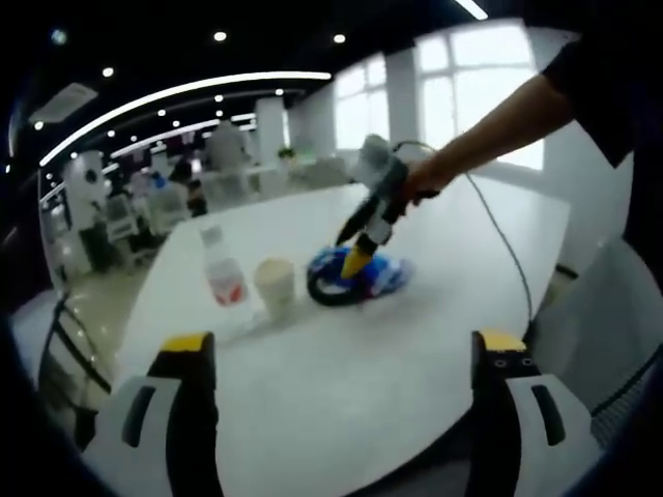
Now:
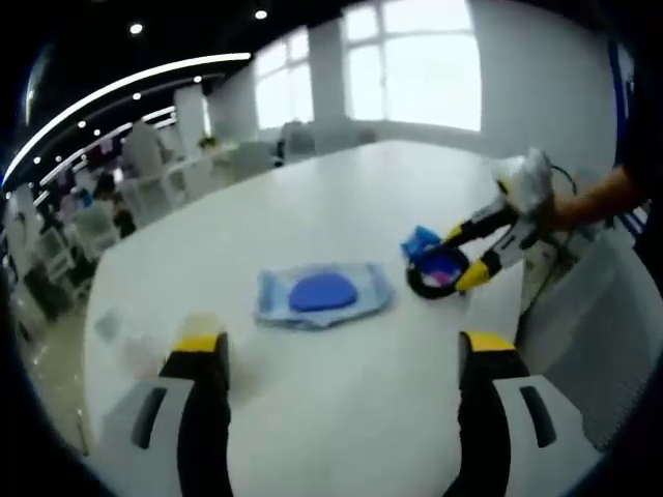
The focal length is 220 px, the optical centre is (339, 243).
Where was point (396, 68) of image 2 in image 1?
[465, 102]
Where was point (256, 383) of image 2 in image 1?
[301, 320]
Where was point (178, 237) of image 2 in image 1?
[256, 222]
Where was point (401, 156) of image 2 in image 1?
[463, 188]
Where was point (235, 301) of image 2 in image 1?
[300, 269]
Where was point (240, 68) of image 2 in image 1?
[321, 87]
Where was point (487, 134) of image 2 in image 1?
[548, 173]
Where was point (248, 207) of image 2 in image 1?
[321, 210]
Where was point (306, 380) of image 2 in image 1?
[341, 324]
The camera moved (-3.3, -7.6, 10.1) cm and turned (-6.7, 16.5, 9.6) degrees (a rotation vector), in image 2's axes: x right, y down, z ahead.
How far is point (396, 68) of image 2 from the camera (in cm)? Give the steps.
In image 1: (465, 102)
Lens distortion: too large to triangulate
Depth by eye ≈ 190.1 cm
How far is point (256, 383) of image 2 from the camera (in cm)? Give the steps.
In image 1: (301, 320)
Lens distortion: too large to triangulate
Depth by eye ≈ 22.5 cm
